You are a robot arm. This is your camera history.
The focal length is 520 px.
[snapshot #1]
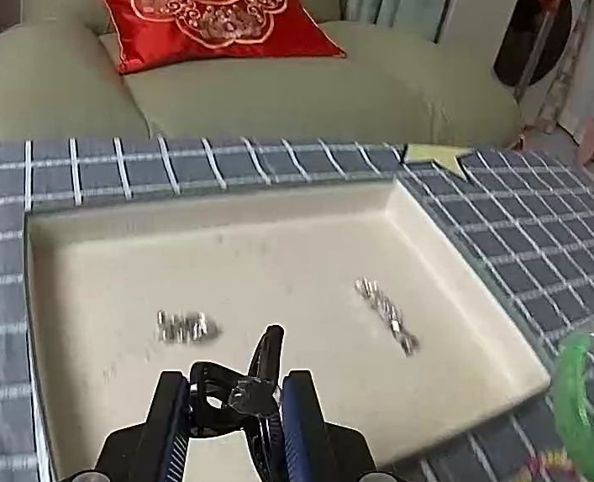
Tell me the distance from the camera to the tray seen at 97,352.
0.268m or so.
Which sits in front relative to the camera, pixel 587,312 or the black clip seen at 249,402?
The black clip seen at 249,402 is nearer.
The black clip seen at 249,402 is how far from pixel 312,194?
That's roughly 0.283m.
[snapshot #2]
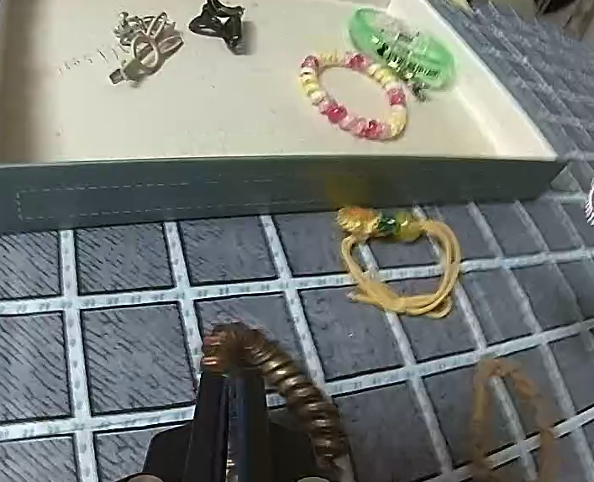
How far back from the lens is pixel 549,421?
Somewhere near 0.194m.
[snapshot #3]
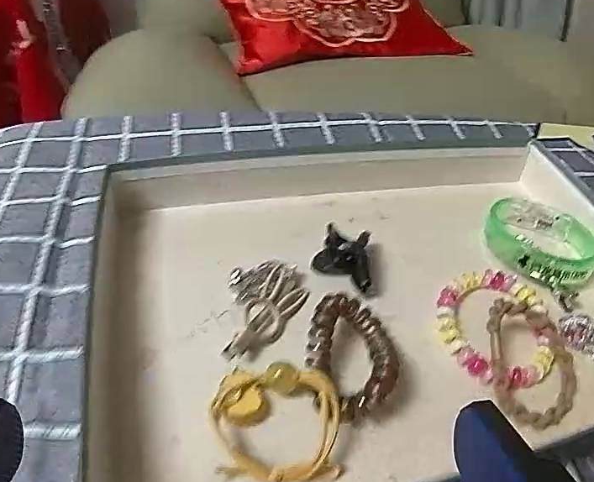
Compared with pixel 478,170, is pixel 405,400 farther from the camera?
no
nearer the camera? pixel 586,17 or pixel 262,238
Looks like pixel 262,238.
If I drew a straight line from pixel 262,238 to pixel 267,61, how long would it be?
Around 0.591m, point to point.
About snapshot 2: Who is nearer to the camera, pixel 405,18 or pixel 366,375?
Pixel 366,375 is in front.
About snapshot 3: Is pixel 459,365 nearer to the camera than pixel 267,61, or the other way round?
Closer: pixel 459,365
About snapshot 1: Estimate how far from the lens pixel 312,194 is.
Depth: 0.391m.
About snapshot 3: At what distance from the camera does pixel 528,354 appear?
It's roughly 0.227m from the lens.
